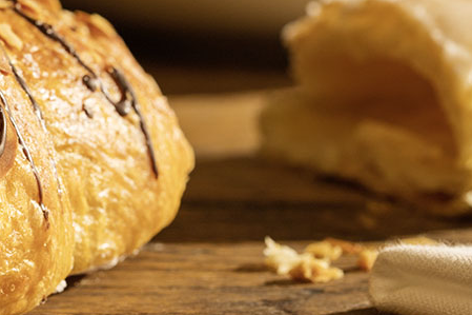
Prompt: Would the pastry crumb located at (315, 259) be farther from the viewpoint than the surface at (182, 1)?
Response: no

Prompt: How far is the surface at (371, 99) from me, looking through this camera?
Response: 389 mm

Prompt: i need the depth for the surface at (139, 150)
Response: 328 mm

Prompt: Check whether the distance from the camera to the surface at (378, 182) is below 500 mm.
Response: yes

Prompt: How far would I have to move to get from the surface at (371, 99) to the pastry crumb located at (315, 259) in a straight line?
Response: 62 mm

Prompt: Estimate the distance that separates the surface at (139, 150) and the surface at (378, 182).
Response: 57 mm

